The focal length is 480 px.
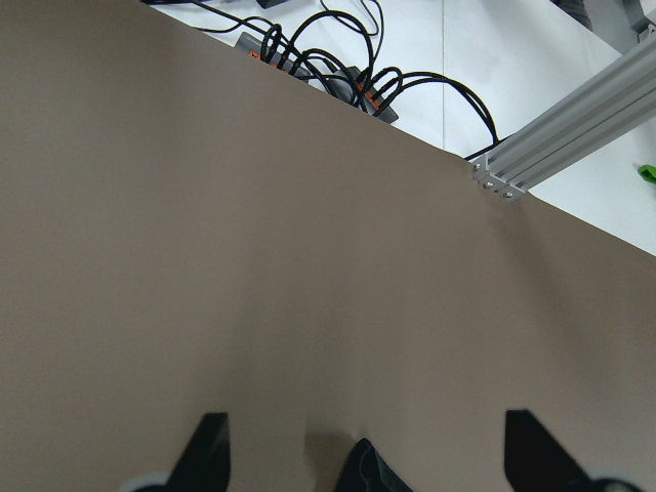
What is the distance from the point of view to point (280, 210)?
1.358 ft

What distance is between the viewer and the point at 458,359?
44.8 cm

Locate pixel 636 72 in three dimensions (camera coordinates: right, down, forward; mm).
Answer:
(273, -157, 421)

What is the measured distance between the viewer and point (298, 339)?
1.227 feet

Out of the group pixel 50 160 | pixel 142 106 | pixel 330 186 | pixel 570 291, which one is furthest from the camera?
pixel 570 291

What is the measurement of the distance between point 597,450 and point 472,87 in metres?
0.55

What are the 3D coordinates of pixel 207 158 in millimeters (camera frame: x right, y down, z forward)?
(-101, -75, 399)

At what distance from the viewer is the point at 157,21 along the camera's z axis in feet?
1.42

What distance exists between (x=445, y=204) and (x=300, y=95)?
195 mm

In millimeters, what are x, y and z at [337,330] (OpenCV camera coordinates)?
(8, 68, 396)

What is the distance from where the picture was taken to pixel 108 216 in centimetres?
33.9

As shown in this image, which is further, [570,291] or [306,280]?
[570,291]

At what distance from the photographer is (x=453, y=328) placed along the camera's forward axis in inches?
18.18

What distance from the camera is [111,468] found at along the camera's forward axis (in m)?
0.27

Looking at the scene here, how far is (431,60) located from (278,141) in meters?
0.43

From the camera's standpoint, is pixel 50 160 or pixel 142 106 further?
pixel 142 106

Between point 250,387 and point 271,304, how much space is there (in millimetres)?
67

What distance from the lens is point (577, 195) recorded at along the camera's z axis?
0.81 metres

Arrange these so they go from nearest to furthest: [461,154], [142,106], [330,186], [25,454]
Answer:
1. [25,454]
2. [142,106]
3. [330,186]
4. [461,154]

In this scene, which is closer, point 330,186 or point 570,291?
point 330,186

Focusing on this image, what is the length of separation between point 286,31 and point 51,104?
1.173ft

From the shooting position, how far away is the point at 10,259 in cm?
29.6

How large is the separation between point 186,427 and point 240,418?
0.04 m
